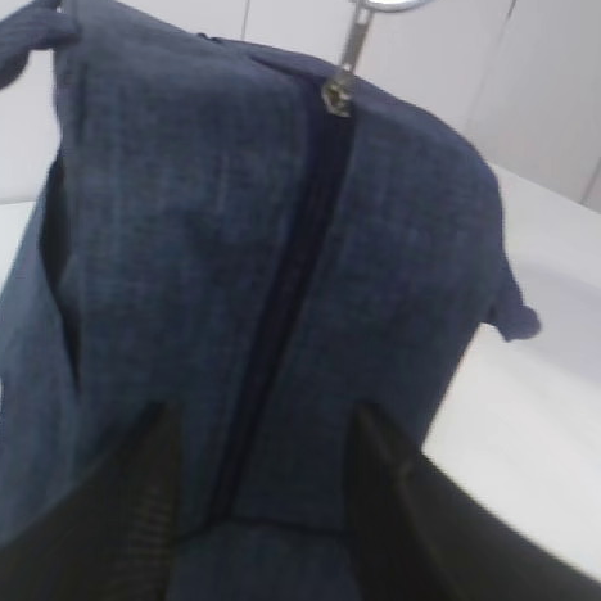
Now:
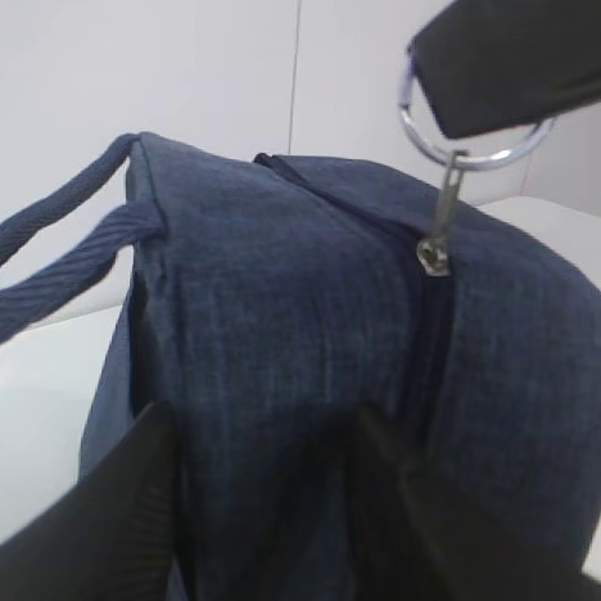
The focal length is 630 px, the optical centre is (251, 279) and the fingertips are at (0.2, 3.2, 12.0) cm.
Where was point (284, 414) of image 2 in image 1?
[176, 213]
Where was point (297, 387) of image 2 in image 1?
[190, 190]
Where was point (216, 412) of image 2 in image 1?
[108, 197]
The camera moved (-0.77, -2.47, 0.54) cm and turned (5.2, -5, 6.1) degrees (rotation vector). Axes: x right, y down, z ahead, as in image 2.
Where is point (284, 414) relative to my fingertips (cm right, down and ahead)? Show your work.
Match in image 1: (176, 213)
Lens distortion: small
Without the rotation = (176, 213) rotated by (-5.2, 5, -6.1) degrees = (228, 276)
Disparity in y = 276 - 414 = -138 px
Pixels from centre = 276 - 279 = -3 px
Depth = (focal length * move down - pixels from centre * move ahead) / disparity = (630 * (-2.47) - (-3) * 0.54) / (-138) = (-1556.1 - (-1.62)) / (-138) = -1554.48 / (-138) = 11.3 cm
Right of the camera = (x - centre x) * depth / focal length = (284 - 251) * 11.3 / 630 = 0.6 cm
Down from the camera = (y - centre y) * depth / focal length = (414 - 279) * 11.3 / 630 = 2.4 cm
Offset = (right, down, depth) - fingertips = (0.6, 2.4, 11.3) - (0.2, 3.2, 12.0) = (0.4, -0.8, -0.7) cm
Between the fingers? yes
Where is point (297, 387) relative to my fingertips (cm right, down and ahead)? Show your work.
Match in image 1: (190, 190)
Lens distortion: small
Without the rotation = (190, 190) rotated by (-5.2, 5, -6.1) degrees = (239, 252)
Disparity in y = 252 - 387 = -135 px
Pixels from centre = 252 - 279 = -27 px
Depth = (focal length * move down - pixels from centre * move ahead) / disparity = (630 * (-2.47) - (-27) * 0.54) / (-135) = (-1556.1 - (-14.58)) / (-135) = -1541.52 / (-135) = 11.4 cm
Right of the camera = (x - centre x) * depth / focal length = (297 - 251) * 11.4 / 630 = 0.8 cm
Down from the camera = (y - centre y) * depth / focal length = (387 - 279) * 11.4 / 630 = 2.0 cm
Offset = (right, down, depth) - fingertips = (0.8, 2.0, 11.4) - (0.2, 3.2, 12.0) = (0.6, -1.2, -0.6) cm
Between the fingers? maybe
